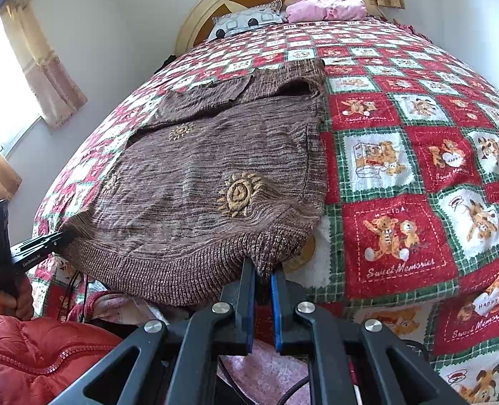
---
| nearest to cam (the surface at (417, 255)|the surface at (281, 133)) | the surface at (417, 255) |
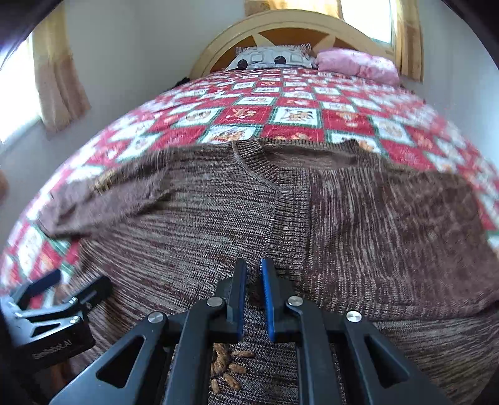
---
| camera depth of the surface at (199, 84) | 0.753 metres |
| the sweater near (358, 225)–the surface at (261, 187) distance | 0.090 metres |
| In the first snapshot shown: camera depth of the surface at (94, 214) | 0.313 metres |
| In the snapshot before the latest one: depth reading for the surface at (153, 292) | 0.187 metres |
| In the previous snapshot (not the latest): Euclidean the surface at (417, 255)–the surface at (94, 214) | 0.439 metres |
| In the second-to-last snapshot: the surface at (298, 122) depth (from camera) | 0.248 metres |
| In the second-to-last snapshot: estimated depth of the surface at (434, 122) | 0.193 metres |
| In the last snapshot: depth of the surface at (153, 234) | 0.149 metres |
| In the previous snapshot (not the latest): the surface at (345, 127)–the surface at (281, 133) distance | 0.079 metres |
